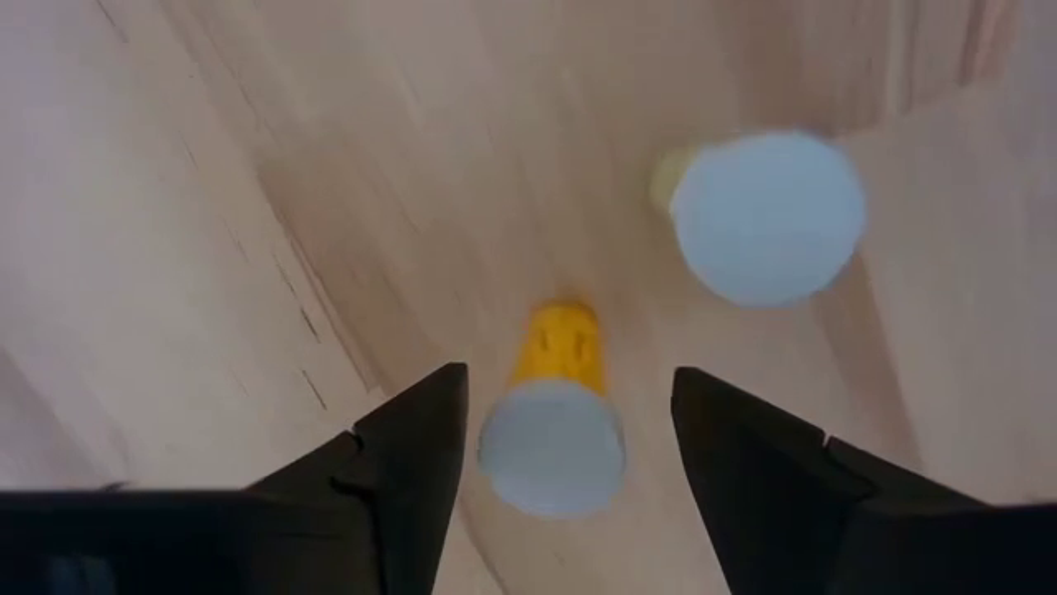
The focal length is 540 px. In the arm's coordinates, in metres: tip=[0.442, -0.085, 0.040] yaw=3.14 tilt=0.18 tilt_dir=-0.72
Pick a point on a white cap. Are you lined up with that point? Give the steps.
White cap: pixel (554, 445)
Where the gripper would land: (581, 395)
Offset right in the picture ~ -0.003 m
Offset up in the picture ~ -0.001 m
Picture right, in the arm's axes = (cos(yaw), sin(yaw)) = (cos(3.14), sin(3.14)) = (-1.000, 0.002)
Picture up, in the arm's axes = (-sin(yaw), cos(yaw)) = (-0.002, -1.000)
Move = offset right * picture right + offset up * picture up = -0.003 * (-1.000, 0.002) + (-0.001) * (-0.002, -1.000) = (0.003, 0.001) m
Goal = tip + move = (0.442, -0.085) + (0.003, 0.001) = (0.445, -0.084) m
Length of the move = sqrt(0.003**2 + 0.001**2) = 0.003 m
Lined up (within 0.02 m)? 0.003 < 0.02, so yes
